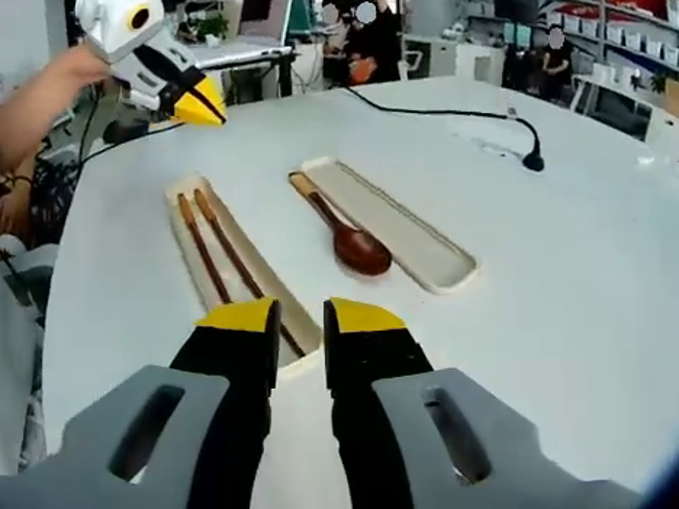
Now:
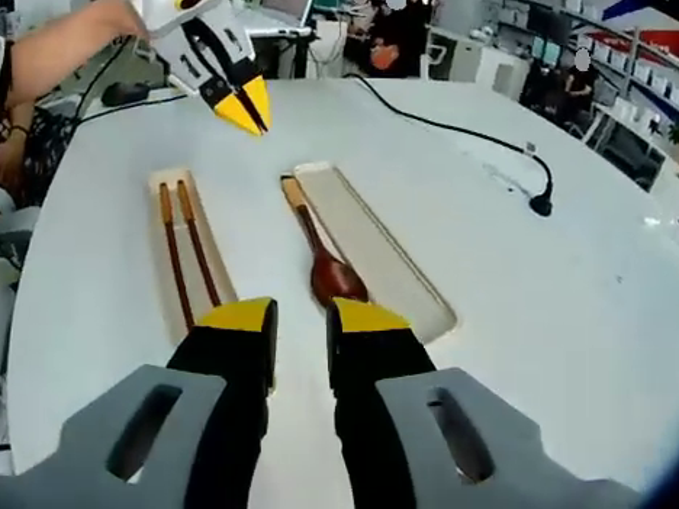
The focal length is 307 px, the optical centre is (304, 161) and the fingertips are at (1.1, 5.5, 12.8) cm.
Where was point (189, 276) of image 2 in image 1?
[220, 266]
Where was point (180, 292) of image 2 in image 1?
[214, 280]
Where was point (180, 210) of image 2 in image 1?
[201, 214]
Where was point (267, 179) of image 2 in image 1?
[277, 177]
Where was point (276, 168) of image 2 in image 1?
[283, 168]
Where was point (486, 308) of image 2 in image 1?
[502, 252]
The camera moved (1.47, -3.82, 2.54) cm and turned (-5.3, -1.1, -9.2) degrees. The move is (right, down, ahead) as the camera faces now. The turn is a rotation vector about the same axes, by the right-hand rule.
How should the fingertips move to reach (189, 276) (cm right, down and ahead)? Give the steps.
In image 1: (220, 266)
Lens distortion: too large to triangulate
Estimated depth ≈ 21.4 cm
Right of the camera ≈ -8.9 cm
Down from the camera ≈ 8.9 cm
From the fingertips = (right, down, depth) − fingertips = (-8.9, 8.9, 21.4) − (1.1, 5.5, 12.8) = (-10.0, 3.4, 8.6) cm
Is that point where the fingertips would close? no
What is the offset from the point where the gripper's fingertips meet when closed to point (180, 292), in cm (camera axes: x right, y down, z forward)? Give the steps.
In image 1: (214, 280)
Lens distortion: too large to triangulate
Estimated depth ≈ 19.8 cm
Right of the camera ≈ -9.1 cm
Down from the camera ≈ 9.6 cm
From the fingertips = (right, down, depth) − fingertips = (-9.1, 9.6, 19.8) − (1.1, 5.5, 12.8) = (-10.2, 4.1, 7.0) cm
Is that point where the fingertips would close? no
